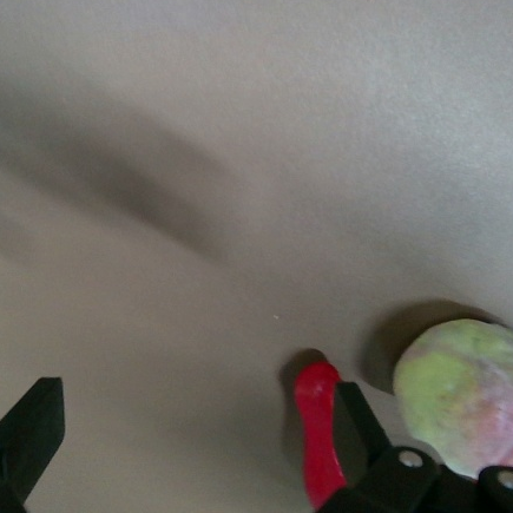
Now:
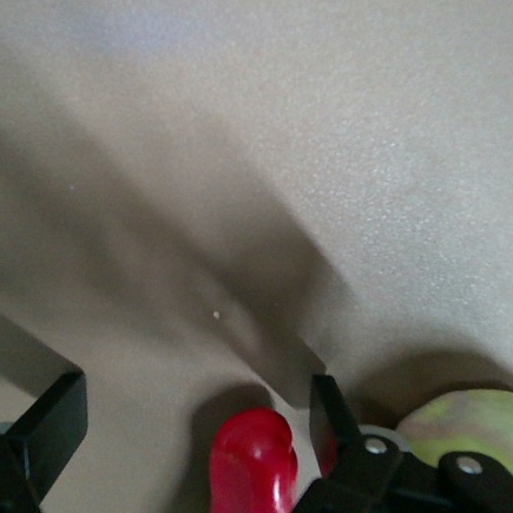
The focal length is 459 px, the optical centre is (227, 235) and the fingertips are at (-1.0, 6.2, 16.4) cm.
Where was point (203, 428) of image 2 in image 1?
[287, 379]
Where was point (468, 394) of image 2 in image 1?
[441, 326]
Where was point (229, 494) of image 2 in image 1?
[310, 413]
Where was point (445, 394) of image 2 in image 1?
[427, 329]
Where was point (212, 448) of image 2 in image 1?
[295, 390]
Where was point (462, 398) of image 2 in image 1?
[437, 328]
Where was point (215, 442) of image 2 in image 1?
[296, 386]
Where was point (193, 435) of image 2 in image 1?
[283, 385]
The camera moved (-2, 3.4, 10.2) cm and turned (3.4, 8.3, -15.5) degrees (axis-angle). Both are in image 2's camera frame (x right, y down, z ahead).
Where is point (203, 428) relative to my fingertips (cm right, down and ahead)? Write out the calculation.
In image 1: (287, 379)
Lens distortion: small
Corrected for the turn = (287, 379) rotated by (-3.4, -8.3, 15.5) degrees = (176, 411)
Shift in x = 176 - 203 = -27 px
Pixels from centre = 176 - 227 = -51 px
Depth = (focal length · move right - pixels from centre · move ahead) / shift = (459 · (-2) - (-51) · 10.2) / (-27) = (-918 - (-520.2)) / (-27) = -397.8 / (-27) = 14.7 cm
Right of the camera = (x - centre x) · depth / focal length = (203 - 227) · 14.7 / 459 = -0.8 cm
Down from the camera = (y - centre y) · depth / focal length = (428 - 235) · 14.7 / 459 = 6.2 cm
From the fingertips = (right, down, depth) - fingertips = (-0.8, 6.2, 14.7) - (-1.0, 6.2, 16.4) = (0.2, 0.0, -1.7) cm
Between the fingers? yes
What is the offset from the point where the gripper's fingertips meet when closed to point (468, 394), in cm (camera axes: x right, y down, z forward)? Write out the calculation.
In image 1: (441, 326)
Lens distortion: small
Corrected for the turn = (441, 326) rotated by (-3.4, -8.3, 15.5) degrees = (334, 393)
Shift in x = 334 - 468 = -134 px
Pixels from centre = 334 - 227 = 107 px
Depth = (focal length · move right - pixels from centre · move ahead) / shift = (459 · (-2) - 107 · 10.2) / (-134) = (-918 - 1091.4) / (-134) = -2009.4 / (-134) = 15.0 cm
Right of the camera ≈ 8.0 cm
Down from the camera ≈ 5.3 cm
From the fingertips = (right, down, depth) - fingertips = (8.0, 5.3, 15.0) - (-1.0, 6.2, 16.4) = (9.0, -0.9, -1.4) cm
Between the fingers? no
